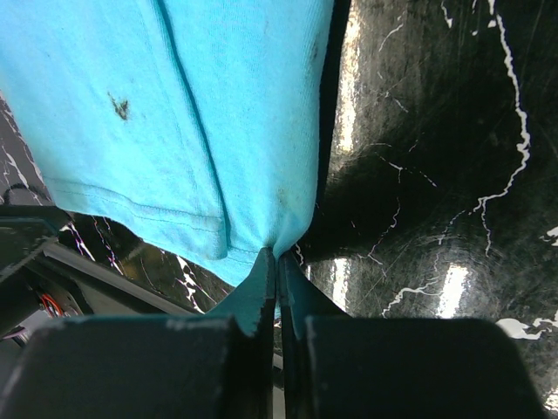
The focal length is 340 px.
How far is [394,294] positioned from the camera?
13.1cm

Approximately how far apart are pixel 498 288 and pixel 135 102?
0.149 meters

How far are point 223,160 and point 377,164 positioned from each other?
5.8cm

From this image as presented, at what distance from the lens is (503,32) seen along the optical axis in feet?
0.245

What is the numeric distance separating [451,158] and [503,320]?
61 mm

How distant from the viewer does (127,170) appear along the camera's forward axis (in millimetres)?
167

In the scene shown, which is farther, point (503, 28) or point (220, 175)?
point (220, 175)

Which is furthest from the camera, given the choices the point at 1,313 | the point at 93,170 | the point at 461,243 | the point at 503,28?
the point at 1,313

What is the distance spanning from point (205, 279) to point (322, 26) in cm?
15.1

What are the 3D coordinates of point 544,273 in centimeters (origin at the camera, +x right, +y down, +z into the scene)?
(7.6, 1.7, 9.8)

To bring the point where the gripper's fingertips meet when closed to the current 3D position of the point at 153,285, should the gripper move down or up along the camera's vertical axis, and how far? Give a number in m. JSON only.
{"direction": "down", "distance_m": 0.032}

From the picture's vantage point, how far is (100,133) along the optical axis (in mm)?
163

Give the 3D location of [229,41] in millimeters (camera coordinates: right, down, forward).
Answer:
(-16, -52, 103)

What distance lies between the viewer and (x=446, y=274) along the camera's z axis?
0.115 meters

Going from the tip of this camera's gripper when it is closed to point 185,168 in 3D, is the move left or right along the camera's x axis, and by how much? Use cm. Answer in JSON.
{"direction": "left", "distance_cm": 3.9}

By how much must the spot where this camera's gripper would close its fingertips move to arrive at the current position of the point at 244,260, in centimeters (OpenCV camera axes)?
(-1.5, 0.2, 0.5)

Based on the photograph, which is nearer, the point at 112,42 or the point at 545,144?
the point at 545,144

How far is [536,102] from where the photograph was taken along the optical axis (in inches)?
3.07

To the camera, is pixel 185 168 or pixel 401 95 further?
pixel 185 168

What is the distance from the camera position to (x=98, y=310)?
0.334m

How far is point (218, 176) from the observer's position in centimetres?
13.7

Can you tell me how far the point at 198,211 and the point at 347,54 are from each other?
92 mm

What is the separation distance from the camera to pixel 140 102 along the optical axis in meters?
0.137

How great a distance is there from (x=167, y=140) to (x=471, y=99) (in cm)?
11.0

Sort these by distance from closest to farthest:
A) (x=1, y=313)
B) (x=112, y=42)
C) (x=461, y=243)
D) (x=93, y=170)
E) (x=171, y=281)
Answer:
(x=461, y=243) → (x=112, y=42) → (x=93, y=170) → (x=171, y=281) → (x=1, y=313)

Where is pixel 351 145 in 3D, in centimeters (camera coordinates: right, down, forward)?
(2.2, -2.1, 10.7)

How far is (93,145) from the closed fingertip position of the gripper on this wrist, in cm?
11.0
